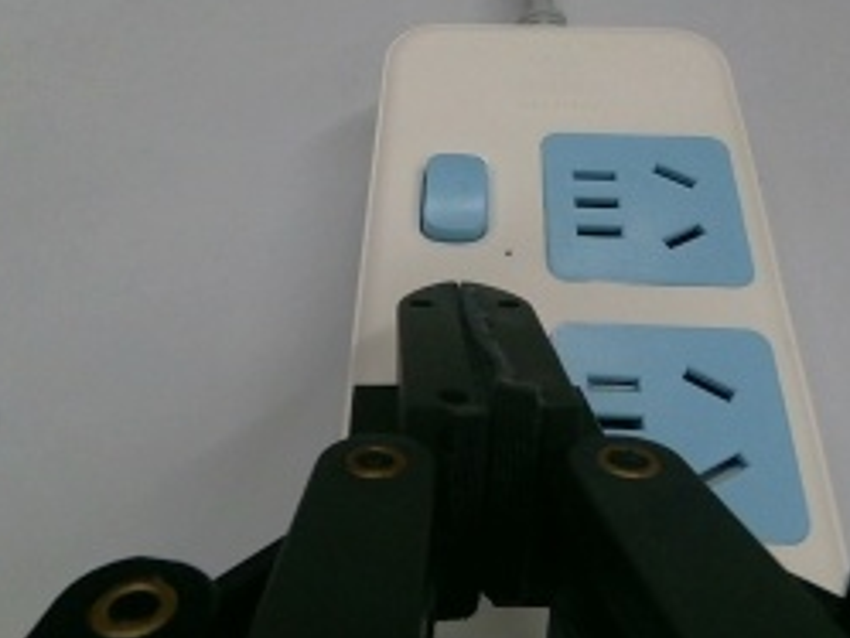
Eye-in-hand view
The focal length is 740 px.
the blue rocker switch real width:
11 mm
width across the blue socket:
34 mm
the blue socket near column 646, row 206 distance from the strip near column 571, row 90:
32 mm
